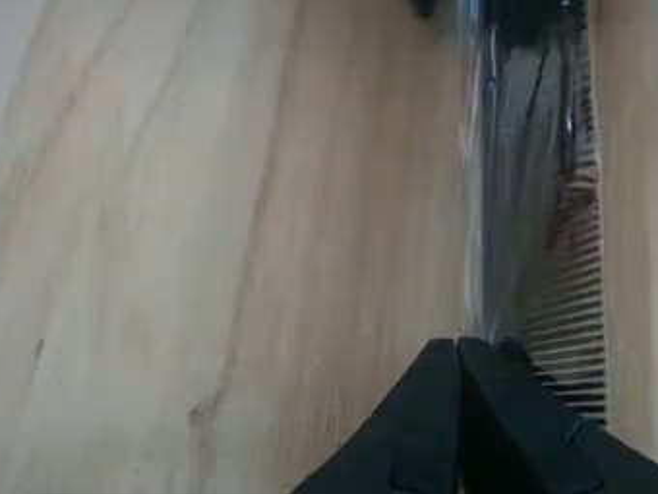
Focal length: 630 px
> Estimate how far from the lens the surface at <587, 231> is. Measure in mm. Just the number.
113
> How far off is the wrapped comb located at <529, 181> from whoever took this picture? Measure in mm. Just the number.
120
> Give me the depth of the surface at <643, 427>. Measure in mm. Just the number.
105
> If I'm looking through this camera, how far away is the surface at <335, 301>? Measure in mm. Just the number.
117
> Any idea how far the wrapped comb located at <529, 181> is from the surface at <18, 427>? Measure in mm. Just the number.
102
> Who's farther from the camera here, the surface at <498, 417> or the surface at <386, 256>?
surface at <386, 256>
